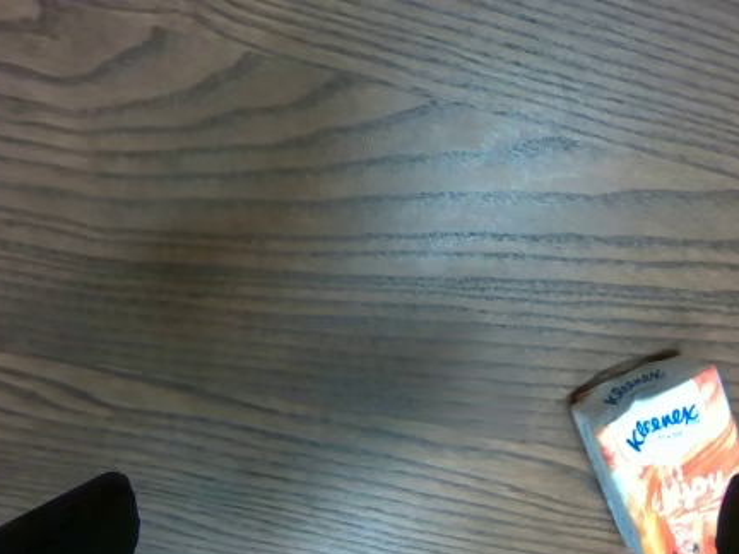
Is the gripper to the left of the packet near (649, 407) in the image?
Yep.
How far does the arm still need to advance before the fingertips are even with the packet? Tell me briefly.
9.7 cm ahead.
